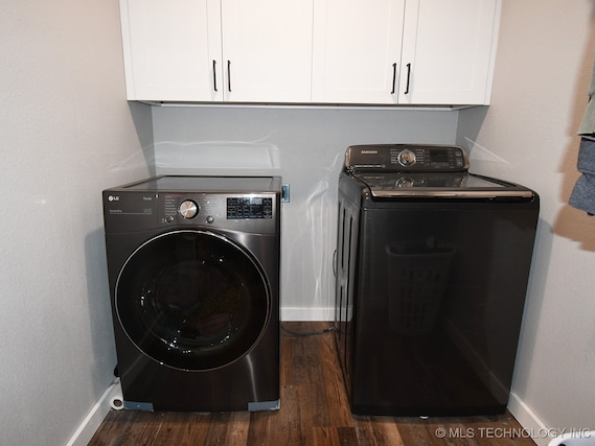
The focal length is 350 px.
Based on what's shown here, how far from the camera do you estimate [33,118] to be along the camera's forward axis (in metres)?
1.10

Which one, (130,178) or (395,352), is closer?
(395,352)

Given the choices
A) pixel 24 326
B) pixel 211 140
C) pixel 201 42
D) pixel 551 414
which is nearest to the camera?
pixel 24 326

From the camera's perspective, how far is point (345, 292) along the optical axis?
65.2 inches

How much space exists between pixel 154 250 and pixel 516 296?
1396 millimetres

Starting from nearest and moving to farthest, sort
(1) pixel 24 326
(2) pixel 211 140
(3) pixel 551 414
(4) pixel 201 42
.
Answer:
(1) pixel 24 326, (3) pixel 551 414, (4) pixel 201 42, (2) pixel 211 140

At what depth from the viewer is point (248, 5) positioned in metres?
1.58

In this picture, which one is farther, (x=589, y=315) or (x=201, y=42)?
(x=201, y=42)

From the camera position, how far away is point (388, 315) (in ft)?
4.53

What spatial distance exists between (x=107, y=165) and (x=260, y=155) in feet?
2.79

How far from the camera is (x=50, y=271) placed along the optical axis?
1.19 metres

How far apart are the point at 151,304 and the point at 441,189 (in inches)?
46.7

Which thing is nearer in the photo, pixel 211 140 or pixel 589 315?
pixel 589 315

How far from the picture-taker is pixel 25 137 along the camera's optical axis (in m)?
1.06

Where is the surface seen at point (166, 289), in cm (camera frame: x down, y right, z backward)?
(26, -51, -137)

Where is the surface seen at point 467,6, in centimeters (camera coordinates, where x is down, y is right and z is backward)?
(-98, 77, -162)

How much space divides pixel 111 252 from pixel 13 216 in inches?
13.9

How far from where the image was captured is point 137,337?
4.60 feet

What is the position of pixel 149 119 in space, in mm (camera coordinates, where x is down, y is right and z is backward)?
(-590, -847, -2003)

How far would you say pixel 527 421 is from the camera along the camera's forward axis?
1458 mm

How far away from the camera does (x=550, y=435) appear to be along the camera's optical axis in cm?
134

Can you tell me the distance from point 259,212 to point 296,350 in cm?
107

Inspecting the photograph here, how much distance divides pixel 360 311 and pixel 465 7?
4.72 feet
